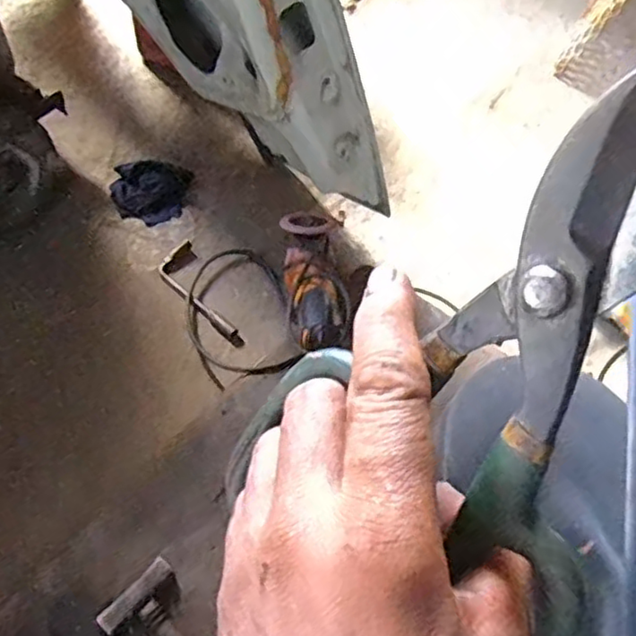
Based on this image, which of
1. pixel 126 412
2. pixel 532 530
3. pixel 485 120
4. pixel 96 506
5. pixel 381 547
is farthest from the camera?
pixel 485 120

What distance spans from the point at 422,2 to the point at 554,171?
5.145 ft

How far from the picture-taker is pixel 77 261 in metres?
1.02

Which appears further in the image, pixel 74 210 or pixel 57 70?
pixel 57 70

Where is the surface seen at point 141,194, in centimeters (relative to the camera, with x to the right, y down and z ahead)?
(-28.4, -19.9, 107.3)

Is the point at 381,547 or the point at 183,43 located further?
the point at 183,43

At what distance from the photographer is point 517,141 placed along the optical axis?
49.84 inches

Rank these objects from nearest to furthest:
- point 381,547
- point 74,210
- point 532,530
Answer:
point 381,547 < point 532,530 < point 74,210

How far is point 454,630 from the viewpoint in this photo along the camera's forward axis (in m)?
0.16

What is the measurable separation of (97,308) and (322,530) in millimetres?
872

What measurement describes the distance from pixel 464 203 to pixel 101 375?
0.67 m

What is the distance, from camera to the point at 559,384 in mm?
168

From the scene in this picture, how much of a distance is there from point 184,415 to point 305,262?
0.25 m

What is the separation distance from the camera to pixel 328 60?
2.644 feet

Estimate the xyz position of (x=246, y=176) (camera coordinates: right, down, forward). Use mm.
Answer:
(-120, -239, 1119)

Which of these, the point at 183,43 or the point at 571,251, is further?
the point at 183,43

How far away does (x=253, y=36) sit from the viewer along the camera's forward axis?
76.1 centimetres

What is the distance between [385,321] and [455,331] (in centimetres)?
2.0

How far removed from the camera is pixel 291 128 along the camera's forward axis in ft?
2.92

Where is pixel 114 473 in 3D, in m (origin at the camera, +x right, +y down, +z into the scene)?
(-0.241, 0.184, 0.786)

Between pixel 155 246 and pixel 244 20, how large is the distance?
39.0cm

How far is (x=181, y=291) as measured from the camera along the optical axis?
97.1 cm

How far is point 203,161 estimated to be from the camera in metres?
1.13
